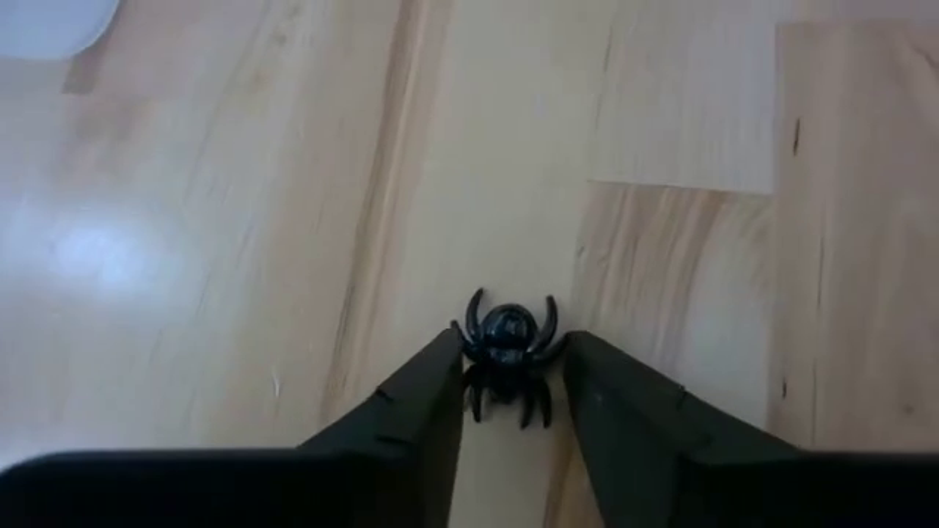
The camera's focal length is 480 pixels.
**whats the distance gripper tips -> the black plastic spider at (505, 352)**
Around 0.1 inches

